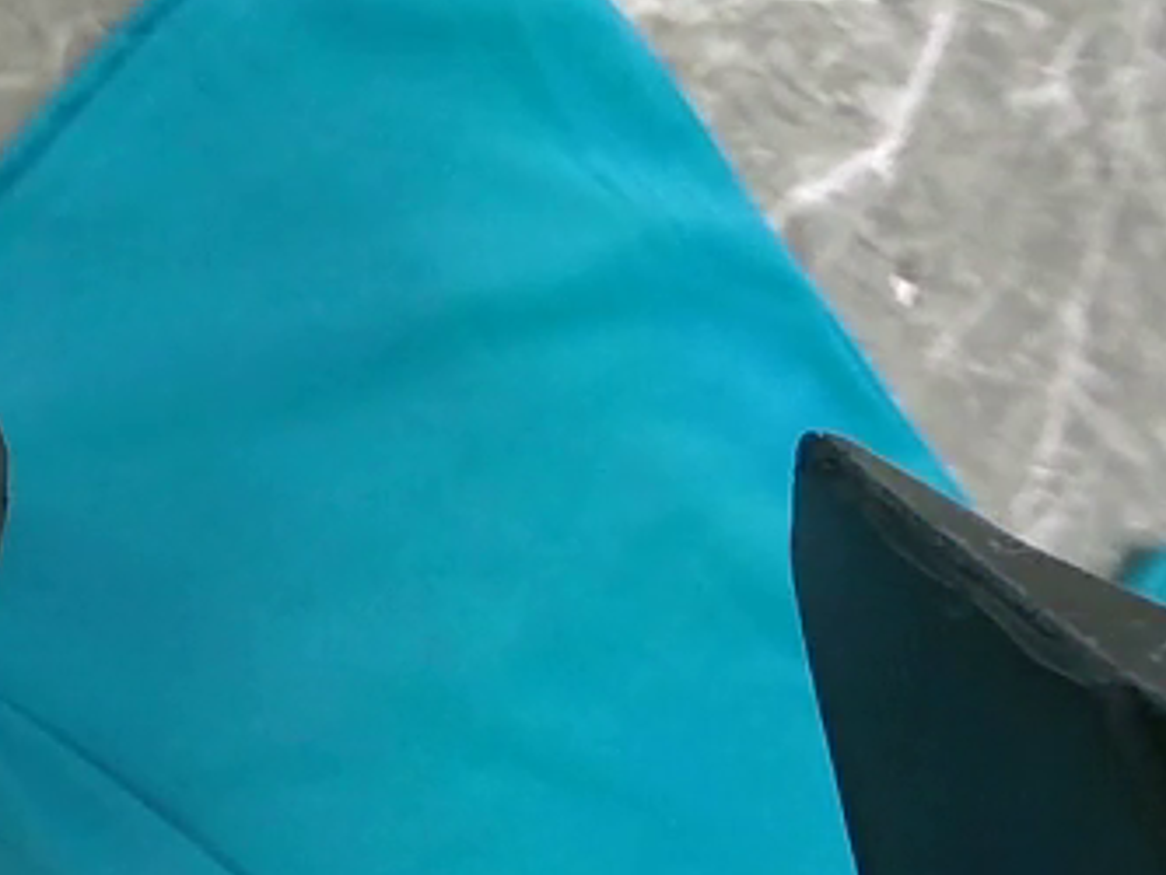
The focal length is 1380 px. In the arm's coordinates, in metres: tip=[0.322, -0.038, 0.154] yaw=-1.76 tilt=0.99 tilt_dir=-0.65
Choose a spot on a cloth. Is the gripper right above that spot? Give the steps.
Cloth: at (386, 785)
Spot straight below the gripper: (10, 363)
Gap right in the picture ≈ 0.088 m
Gap up in the picture ≈ -0.103 m
Picture right, in the arm's axes = (cos(yaw), sin(yaw)) = (cos(-1.76), sin(-1.76)) = (-0.188, -0.982)
Picture up, in the arm's axes = (-sin(yaw), cos(yaw)) = (0.982, -0.188)
Move = gap right × picture right + gap up × picture up = 0.088 × (-0.188, -0.982) + (-0.103) × (0.982, -0.188) = (-0.118, -0.067) m
Goal = tip + move = (0.322, -0.038) + (-0.118, -0.067) = (0.204, -0.105) m
Length of the move = √((-0.118)² + (-0.067)²) = 0.136 m
Lined up (within 0.02 m)? 0.136 ≥ 0.02, so no
